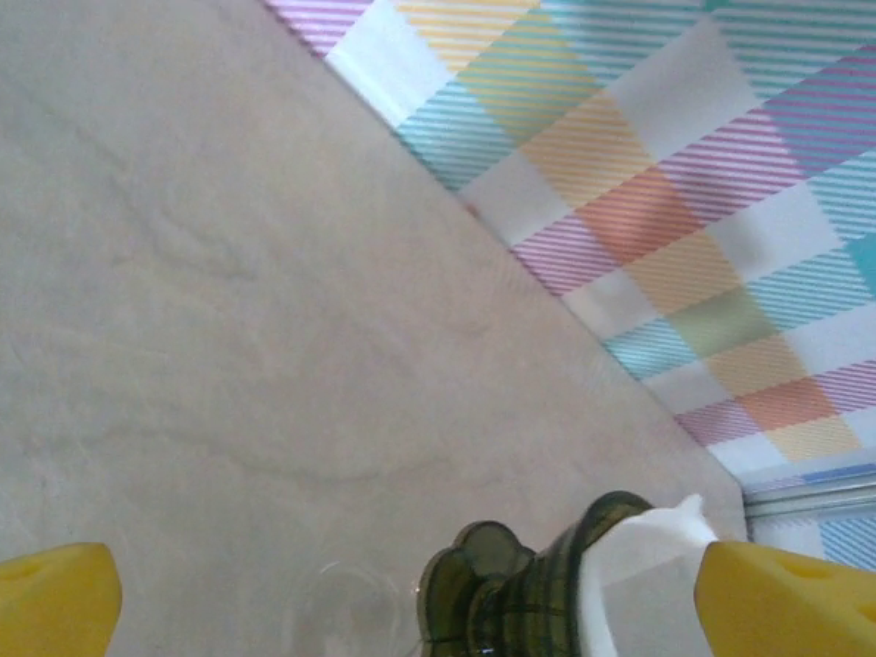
Question: From where this photo was taken, how far away is the green dripper @ (529, 626)? Roughly is fine.
Answer: 21 centimetres

Question: In the tool frame, what's the up-or-down component of the offset to the green dripper @ (529, 626) from the tool axis? Roughly is fine.
Answer: 11 centimetres down

Question: How far should the hand move laterally to line up with the green dripper @ (529, 626)? Roughly is fine.
Answer: 5 centimetres to the right

